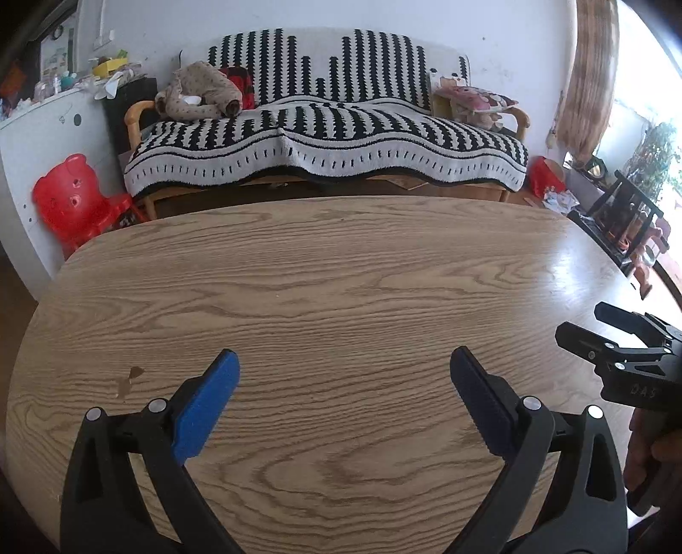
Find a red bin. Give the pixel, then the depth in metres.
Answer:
(546,175), 1.589 metres

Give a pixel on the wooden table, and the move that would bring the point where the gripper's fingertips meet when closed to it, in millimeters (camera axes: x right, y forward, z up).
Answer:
(324, 264), offset (-20, 171, 48)

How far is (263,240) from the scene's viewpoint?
0.328 m

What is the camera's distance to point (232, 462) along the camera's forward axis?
146 millimetres

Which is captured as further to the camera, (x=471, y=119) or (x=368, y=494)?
(x=471, y=119)

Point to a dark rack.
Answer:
[618,222]

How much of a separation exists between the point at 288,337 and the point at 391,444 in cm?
12.9

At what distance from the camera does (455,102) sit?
985 mm

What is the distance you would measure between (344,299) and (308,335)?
0.181 ft

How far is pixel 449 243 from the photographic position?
1.138 feet

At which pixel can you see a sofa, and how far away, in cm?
[324, 128], 75.4 cm

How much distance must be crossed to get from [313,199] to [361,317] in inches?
9.35

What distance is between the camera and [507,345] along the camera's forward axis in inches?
9.02

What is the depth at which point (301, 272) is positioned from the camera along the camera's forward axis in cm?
29.0

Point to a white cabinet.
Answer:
(39, 141)

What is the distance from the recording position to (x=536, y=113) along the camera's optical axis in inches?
53.94

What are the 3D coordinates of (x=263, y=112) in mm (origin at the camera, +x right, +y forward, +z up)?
(-287, 789, 599)

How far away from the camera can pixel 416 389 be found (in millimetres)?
199

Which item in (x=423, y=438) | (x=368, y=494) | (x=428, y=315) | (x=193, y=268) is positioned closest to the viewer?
(x=368, y=494)

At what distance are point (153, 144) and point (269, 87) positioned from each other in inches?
25.03

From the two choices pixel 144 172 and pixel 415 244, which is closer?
pixel 415 244

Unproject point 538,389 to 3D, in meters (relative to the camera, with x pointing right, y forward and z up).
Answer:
(0.197, 0.189, -0.114)
